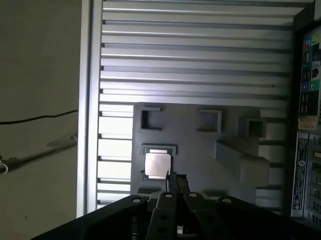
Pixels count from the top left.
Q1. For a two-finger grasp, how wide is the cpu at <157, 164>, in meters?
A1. around 0.044 m

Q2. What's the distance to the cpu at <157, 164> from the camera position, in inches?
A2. around 12.8 in

